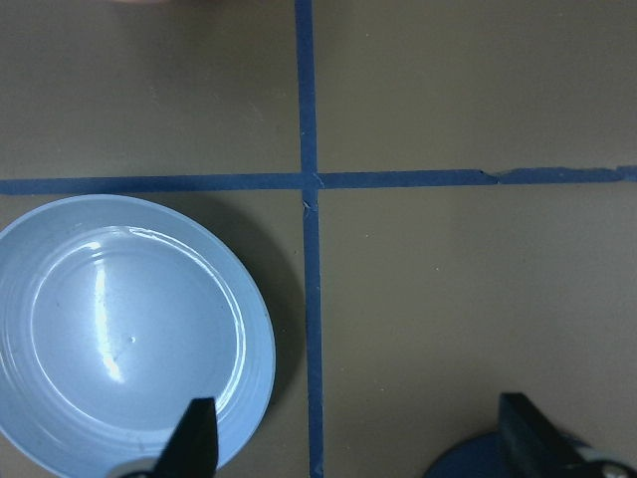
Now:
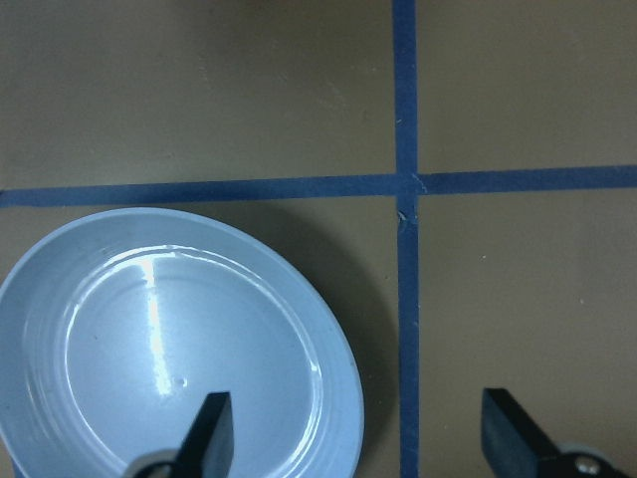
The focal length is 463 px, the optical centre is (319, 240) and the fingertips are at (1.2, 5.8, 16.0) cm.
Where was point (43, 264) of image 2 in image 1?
[14, 242]
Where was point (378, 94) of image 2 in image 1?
[287, 112]
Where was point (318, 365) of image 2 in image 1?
[241, 322]
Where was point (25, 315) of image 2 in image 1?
out of view
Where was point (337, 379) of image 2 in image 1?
[256, 332]
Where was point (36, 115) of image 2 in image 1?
[12, 119]
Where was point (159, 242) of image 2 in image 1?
[115, 224]
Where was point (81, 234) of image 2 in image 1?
[48, 217]
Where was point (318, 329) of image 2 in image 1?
[242, 293]
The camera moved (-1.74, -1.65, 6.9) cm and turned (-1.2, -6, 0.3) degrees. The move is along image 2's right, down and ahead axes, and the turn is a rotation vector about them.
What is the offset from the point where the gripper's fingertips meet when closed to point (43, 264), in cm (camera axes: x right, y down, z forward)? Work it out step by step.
In image 1: (14, 242)
Lens distortion: small
With the camera's turn undone = (14, 242) rotated by (1.2, 6, -0.3) degrees = (79, 234)
Disparity in x = 79 - 43 = 36 px
Pixels from centre = 79 - 319 = -240 px
Depth = (focal length * move right - pixels from centre * move ahead) / disparity = (463 * (-1.74) - (-240) * 6.9) / 36 = (-805.62 - (-1656)) / 36 = 850.38 / 36 = 23.6 cm
Right of the camera = (x - centre x) * depth / focal length = (43 - 319) * 23.6 / 463 = -14.1 cm
Down from the camera = (y - centre y) * depth / focal length = (264 - 240) * 23.6 / 463 = 1.2 cm
Offset = (right, down, depth) - fingertips = (-14.1, 1.2, 23.6) - (1.2, 5.8, 16.0) = (-15.3, -4.6, 7.6) cm
Between the fingers? no
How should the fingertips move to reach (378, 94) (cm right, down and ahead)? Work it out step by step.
In image 1: (287, 112)
Lens distortion: small
With the camera's turn undone = (287, 112) rotated by (1.2, 6, -0.3) degrees = (335, 102)
Disparity in x = 335 - 378 = -43 px
Pixels from centre = 335 - 319 = 16 px
Depth = (focal length * move right - pixels from centre * move ahead) / disparity = (463 * (-1.74) - 16 * 6.9) / (-43) = (-805.62 - 110.4) / (-43) = -916.02 / (-43) = 21.3 cm
Right of the camera = (x - centre x) * depth / focal length = (378 - 319) * 21.3 / 463 = 2.7 cm
Down from the camera = (y - centre y) * depth / focal length = (94 - 240) * 21.3 / 463 = -6.7 cm
Offset = (right, down, depth) - fingertips = (2.7, -6.7, 21.3) - (1.2, 5.8, 16.0) = (1.5, -12.5, 5.3) cm
Between the fingers? no
